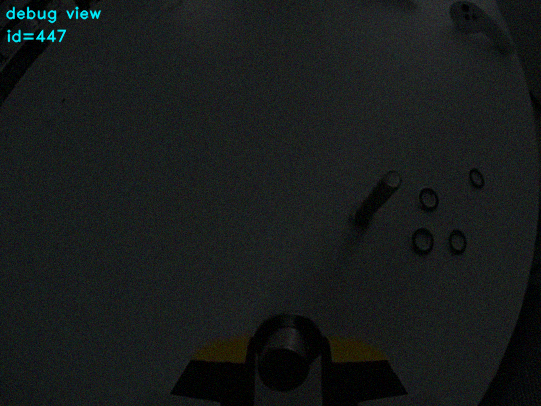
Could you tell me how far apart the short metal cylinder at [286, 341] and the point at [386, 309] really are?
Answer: Approx. 81 millimetres.
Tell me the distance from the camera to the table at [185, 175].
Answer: Approx. 182 millimetres.
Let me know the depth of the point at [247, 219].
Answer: Approx. 165 millimetres.
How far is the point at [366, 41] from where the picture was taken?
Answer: Approx. 224 millimetres.
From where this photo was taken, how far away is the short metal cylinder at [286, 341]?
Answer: Approx. 92 millimetres.
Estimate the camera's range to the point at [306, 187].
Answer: Approx. 169 millimetres.
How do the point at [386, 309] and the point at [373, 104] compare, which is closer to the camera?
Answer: The point at [386, 309].
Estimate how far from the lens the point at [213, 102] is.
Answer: Approx. 206 millimetres.
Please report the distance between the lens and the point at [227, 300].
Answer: Approx. 148 millimetres.
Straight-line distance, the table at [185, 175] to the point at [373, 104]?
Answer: Approx. 164 millimetres.
